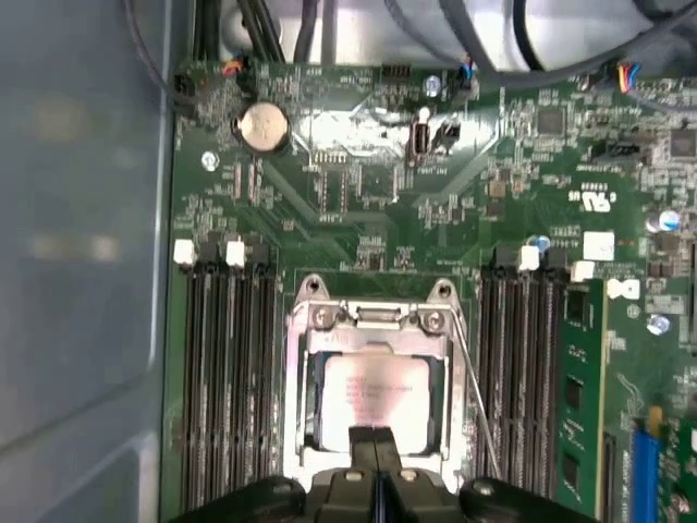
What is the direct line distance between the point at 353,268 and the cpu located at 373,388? ~0.050 m
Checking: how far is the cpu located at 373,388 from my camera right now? ~0.176 m
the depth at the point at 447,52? ~0.200 m
